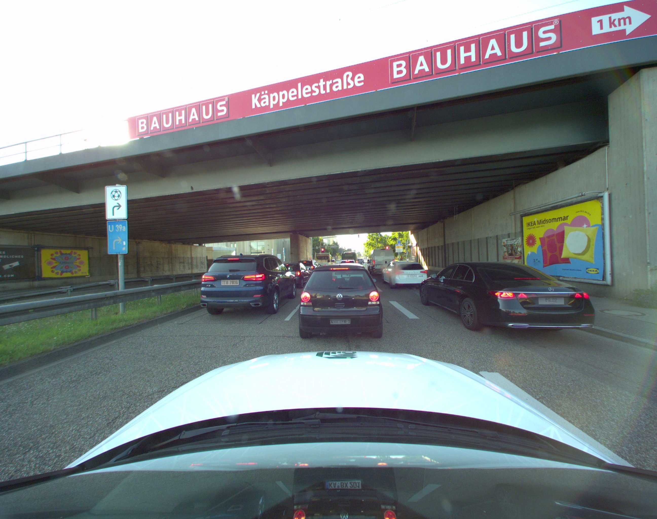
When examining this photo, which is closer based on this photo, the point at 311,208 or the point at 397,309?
the point at 397,309

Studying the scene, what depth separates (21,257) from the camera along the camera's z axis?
64.9 ft

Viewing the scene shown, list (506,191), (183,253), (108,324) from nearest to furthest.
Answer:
(108,324) < (506,191) < (183,253)

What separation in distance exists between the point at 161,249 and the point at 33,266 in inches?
538

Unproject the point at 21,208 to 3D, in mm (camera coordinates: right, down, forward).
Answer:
(-19656, -3050, 15498)

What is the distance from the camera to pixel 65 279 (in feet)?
74.5

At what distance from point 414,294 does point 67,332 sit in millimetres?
10470

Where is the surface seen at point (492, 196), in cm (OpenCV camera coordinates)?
(956, -364, 1475)

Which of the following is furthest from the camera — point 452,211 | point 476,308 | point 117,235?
point 117,235

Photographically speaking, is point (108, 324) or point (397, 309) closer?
point (108, 324)

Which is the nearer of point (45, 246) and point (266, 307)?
point (266, 307)

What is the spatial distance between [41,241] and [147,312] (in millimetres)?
24768

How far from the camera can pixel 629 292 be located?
259 inches

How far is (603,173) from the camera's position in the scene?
7486 millimetres

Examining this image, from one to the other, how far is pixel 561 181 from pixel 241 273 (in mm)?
11557

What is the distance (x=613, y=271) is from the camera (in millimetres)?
7266

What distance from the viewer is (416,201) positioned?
53.4ft

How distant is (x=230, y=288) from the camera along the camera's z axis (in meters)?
6.40

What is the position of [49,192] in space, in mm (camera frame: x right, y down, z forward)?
(-17085, -3869, 14778)

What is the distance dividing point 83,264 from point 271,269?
28.7 meters

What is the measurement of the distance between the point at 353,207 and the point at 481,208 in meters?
7.98

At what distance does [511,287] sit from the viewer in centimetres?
446

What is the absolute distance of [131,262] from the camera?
1153 inches
